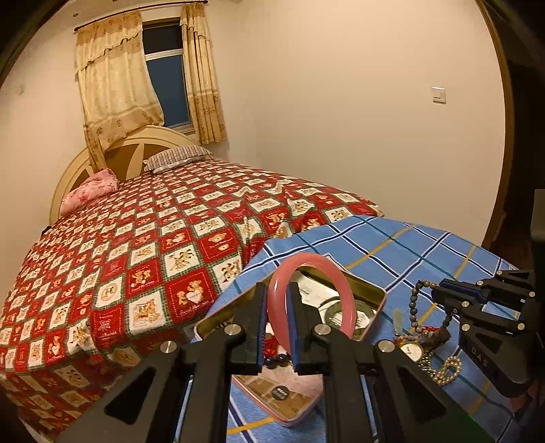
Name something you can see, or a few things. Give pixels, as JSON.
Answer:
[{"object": "pink bangle", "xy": [311, 296]}]

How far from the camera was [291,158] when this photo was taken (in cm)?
197.7

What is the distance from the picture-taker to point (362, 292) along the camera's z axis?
262mm

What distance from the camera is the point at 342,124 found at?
1346mm

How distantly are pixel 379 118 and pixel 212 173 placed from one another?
44.04 inches

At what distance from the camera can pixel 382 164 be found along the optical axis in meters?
1.223

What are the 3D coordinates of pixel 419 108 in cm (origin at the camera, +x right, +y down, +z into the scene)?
(84.7, -73.4, 83.4)

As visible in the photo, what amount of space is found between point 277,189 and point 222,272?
41.9 centimetres

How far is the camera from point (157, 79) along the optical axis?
1444 mm

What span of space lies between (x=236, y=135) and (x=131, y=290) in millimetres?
2251

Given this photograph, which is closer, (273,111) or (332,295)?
(332,295)

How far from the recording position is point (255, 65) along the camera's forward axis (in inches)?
67.46

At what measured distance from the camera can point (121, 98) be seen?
124.5cm

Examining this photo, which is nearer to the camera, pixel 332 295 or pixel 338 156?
pixel 332 295

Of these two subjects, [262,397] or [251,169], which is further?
[251,169]

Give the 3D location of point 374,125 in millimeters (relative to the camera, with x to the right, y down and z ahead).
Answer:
(665, -724, 1138)

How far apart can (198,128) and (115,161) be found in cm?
90.2

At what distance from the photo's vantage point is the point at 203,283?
0.362 m
